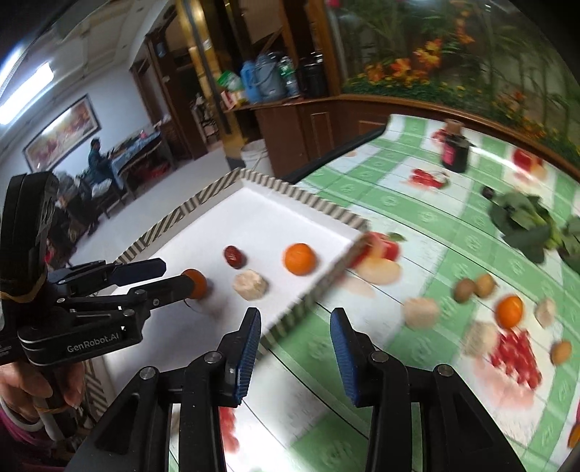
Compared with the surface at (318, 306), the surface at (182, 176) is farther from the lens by 101.2 inches.
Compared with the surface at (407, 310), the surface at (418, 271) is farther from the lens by 1.7 inches.
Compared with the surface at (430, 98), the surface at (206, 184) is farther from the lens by 62.3 inches.
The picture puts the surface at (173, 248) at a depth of 11.0 inches.
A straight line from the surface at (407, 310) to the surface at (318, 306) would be 3.1 inches long.
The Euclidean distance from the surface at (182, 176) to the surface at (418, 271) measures 129.8 inches.
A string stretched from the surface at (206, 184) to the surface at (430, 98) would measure 90.2 inches.
